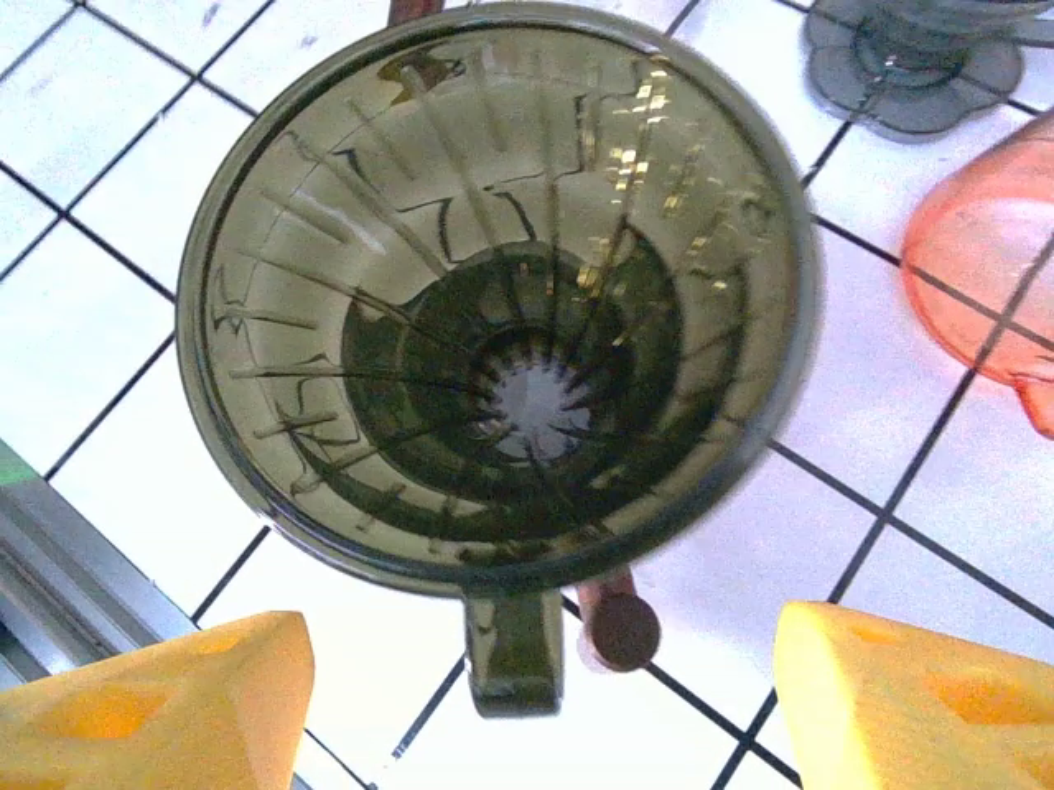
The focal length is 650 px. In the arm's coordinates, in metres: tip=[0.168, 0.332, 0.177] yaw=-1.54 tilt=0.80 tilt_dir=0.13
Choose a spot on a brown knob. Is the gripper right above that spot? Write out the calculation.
Brown knob: at (623, 629)
Spot straight below the gripper: (546, 640)
Offset right in the image ≈ 0.013 m
Offset up in the image ≈ 0.001 m
Image right, in the arm's axes = (cos(yaw), sin(yaw)) = (cos(-1.54), sin(-1.54)) = (0.031, -1.000)
Image up, in the arm's axes = (-sin(yaw), cos(yaw)) = (1.000, 0.031)
Move = offset right × image right + offset up × image up = 0.013 × (0.031, -1.000) + 0.001 × (1.000, 0.031) = (0.001, -0.013) m
Goal = tip + move = (0.168, 0.332) + (0.001, -0.013) = (0.169, 0.319) m
Length of the move = √(0.001² + (-0.013)²) = 0.013 m
Lined up (within 0.02 m)? 0.013 < 0.02, so yes
